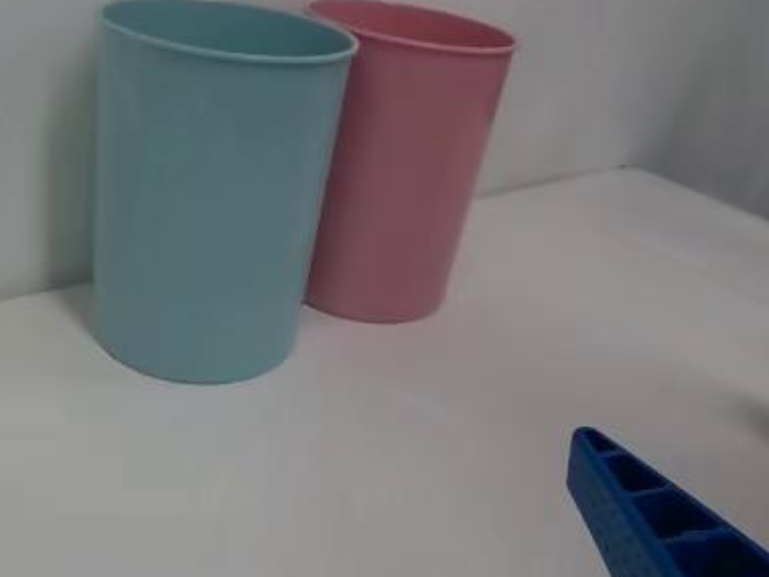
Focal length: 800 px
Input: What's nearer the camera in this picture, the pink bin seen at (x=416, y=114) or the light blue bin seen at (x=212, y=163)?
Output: Going with the light blue bin.
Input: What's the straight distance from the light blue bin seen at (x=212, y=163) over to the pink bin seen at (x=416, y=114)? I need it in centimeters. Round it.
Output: About 17 cm.
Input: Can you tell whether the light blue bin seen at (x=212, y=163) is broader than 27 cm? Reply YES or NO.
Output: NO
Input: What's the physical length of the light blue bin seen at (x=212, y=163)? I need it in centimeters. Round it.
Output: I'd put the light blue bin seen at (x=212, y=163) at 27 cm.
